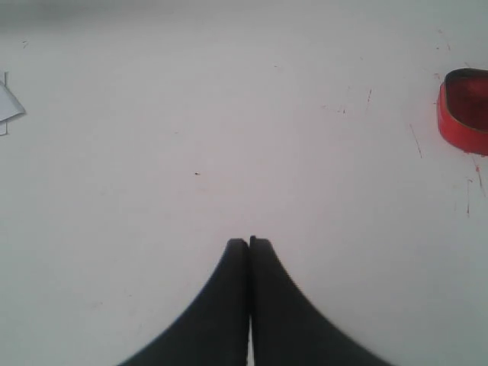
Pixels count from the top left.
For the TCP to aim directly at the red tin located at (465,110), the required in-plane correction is 186 mm to the right and 3 mm up.
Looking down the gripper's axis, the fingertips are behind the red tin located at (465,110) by 216 mm.
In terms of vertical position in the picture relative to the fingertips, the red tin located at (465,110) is further up.
